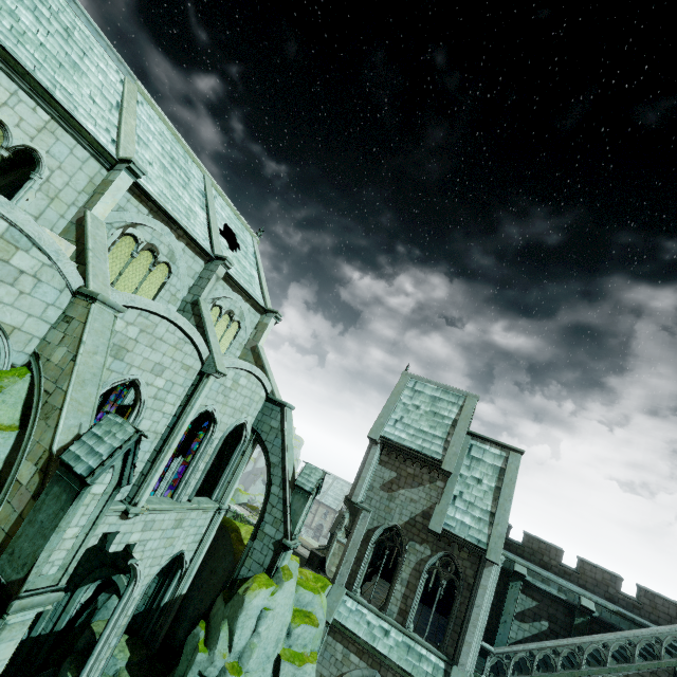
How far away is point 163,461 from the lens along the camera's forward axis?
13758mm

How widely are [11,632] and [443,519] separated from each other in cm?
1819

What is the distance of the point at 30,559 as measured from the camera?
6.46 m

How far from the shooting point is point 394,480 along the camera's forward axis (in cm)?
2108

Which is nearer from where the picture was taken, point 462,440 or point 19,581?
point 19,581

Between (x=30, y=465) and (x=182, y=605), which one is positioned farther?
(x=182, y=605)

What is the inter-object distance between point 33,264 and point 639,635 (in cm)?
2771

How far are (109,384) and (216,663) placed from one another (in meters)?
12.0

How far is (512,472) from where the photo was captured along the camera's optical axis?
67.7 feet

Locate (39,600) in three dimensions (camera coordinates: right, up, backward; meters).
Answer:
(-5.82, -5.10, -6.59)

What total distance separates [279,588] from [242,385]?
954 centimetres

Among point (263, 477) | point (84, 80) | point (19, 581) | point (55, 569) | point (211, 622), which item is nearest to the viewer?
point (19, 581)

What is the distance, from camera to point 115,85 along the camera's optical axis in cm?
1517

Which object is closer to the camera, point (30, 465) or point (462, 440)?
point (30, 465)

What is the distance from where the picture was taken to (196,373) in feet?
48.8

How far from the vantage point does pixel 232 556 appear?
17.9 meters

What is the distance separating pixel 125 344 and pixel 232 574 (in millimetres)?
12640

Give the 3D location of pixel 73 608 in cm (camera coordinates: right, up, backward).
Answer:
(-1440, -1468, -1839)

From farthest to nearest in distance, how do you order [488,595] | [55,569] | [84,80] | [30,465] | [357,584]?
[357,584]
[488,595]
[84,80]
[30,465]
[55,569]

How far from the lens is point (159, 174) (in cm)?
1602

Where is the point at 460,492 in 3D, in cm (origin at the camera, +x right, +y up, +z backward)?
(733, -923, -2030)

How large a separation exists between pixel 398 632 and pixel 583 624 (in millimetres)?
9907

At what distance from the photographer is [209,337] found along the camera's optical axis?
1548cm
